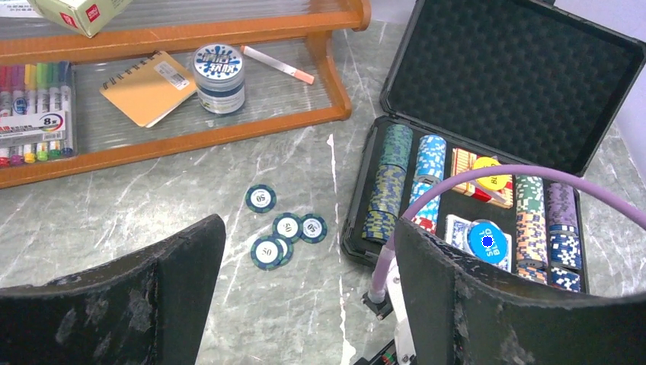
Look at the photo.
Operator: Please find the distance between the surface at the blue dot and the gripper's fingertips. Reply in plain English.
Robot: 329 mm.
